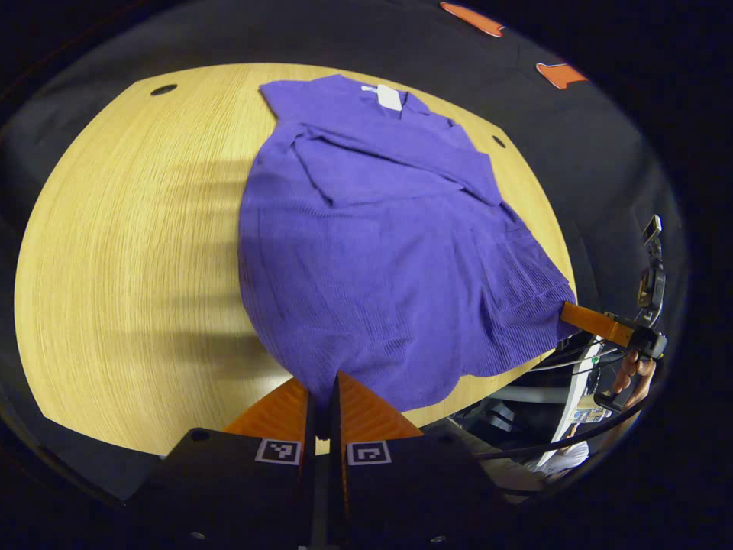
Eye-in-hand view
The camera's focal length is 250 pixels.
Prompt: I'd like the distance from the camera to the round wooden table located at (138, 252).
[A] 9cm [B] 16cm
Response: [B]

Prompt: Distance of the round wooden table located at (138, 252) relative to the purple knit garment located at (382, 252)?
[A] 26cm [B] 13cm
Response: [A]

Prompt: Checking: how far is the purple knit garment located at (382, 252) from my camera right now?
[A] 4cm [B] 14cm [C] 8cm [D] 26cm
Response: [D]

